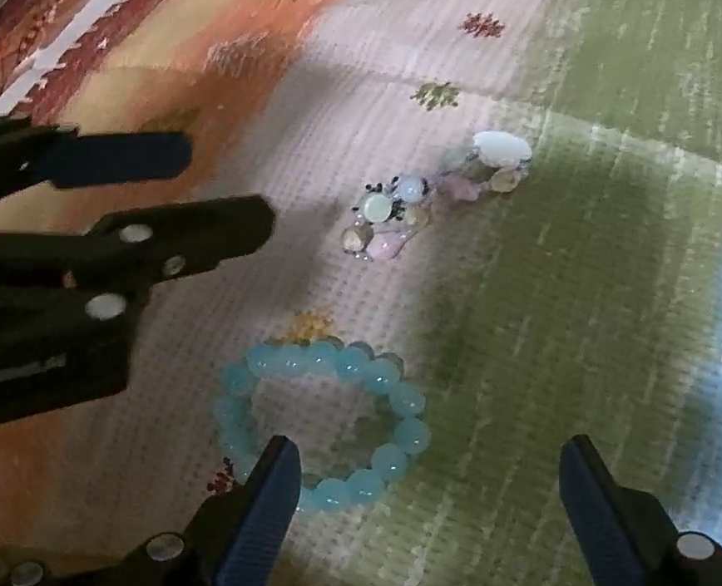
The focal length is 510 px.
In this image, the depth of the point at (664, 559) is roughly 65 millimeters.
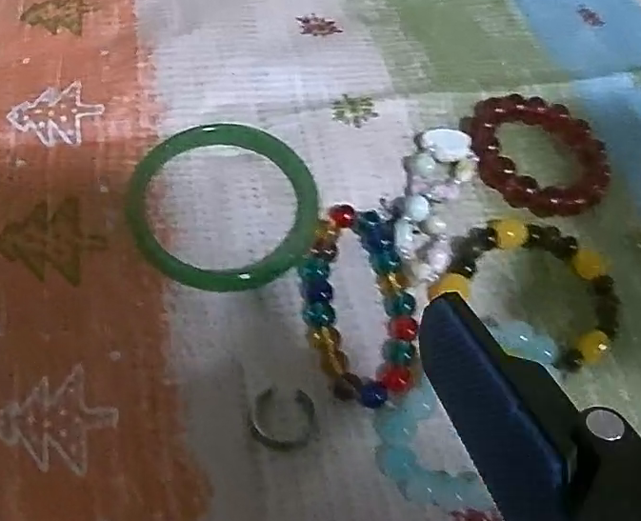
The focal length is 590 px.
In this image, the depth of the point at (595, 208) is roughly 260 millimeters.
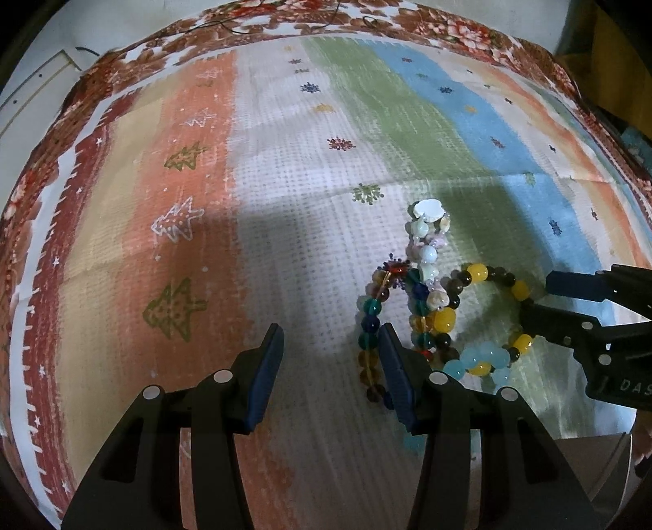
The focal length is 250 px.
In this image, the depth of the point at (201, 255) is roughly 140 millimeters.
